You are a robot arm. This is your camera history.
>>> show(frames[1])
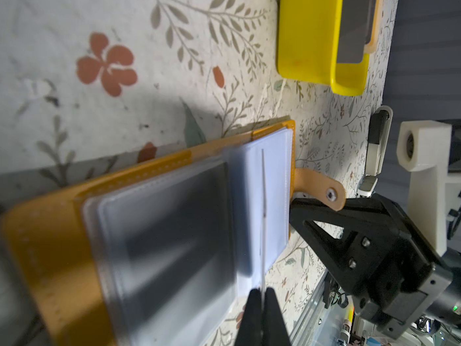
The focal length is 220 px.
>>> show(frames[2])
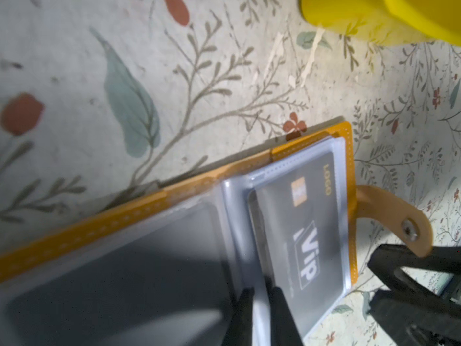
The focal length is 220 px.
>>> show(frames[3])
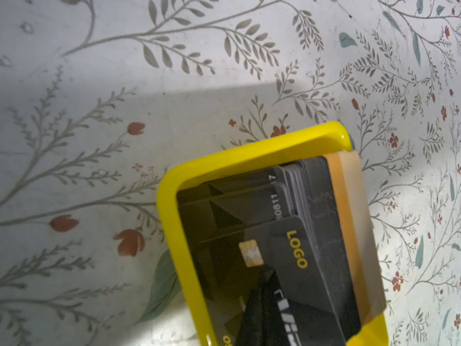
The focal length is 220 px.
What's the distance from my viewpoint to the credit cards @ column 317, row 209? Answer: Approximately 9.2 cm.
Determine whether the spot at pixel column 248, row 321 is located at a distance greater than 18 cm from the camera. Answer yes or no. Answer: No.
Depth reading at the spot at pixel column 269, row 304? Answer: 8.0 cm.
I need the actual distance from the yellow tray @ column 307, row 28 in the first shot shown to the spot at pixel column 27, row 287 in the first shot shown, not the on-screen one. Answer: I get 15.0 cm.
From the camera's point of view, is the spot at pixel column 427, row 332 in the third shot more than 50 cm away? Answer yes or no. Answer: No.
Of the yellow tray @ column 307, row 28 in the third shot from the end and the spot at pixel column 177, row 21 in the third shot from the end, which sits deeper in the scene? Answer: The yellow tray @ column 307, row 28 in the third shot from the end sits farther back.
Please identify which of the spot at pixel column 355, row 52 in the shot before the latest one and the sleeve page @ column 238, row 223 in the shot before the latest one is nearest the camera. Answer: The closer one is the sleeve page @ column 238, row 223 in the shot before the latest one.
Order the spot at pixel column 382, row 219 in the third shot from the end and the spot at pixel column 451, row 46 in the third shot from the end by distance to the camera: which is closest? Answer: Looks like the spot at pixel column 382, row 219 in the third shot from the end.
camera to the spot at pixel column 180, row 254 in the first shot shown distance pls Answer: Close to 9.7 cm.
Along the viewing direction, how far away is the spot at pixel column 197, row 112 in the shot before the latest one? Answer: The camera is 8.0 cm from the spot at pixel column 197, row 112 in the shot before the latest one.
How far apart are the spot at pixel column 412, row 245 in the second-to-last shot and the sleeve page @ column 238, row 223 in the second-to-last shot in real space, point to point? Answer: About 9.0 cm.
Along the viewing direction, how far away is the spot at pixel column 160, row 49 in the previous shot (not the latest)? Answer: Roughly 7.2 cm from the viewpoint.
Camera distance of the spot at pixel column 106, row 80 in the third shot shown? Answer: Roughly 10.3 cm.
